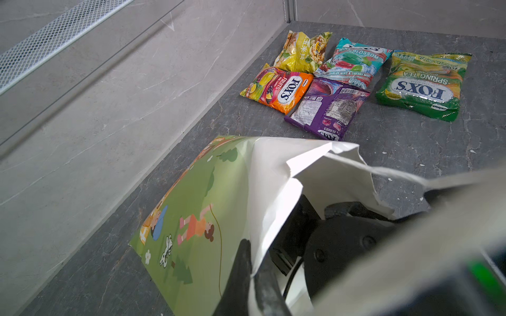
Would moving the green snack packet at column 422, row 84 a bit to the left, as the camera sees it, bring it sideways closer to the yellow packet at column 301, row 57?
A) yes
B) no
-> A
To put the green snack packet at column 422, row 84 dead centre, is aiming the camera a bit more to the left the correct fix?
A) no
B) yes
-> A
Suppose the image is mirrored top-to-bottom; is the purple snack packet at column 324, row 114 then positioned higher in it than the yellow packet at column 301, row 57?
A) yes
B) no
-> A
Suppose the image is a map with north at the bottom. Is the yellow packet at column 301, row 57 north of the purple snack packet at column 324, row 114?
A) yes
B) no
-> B
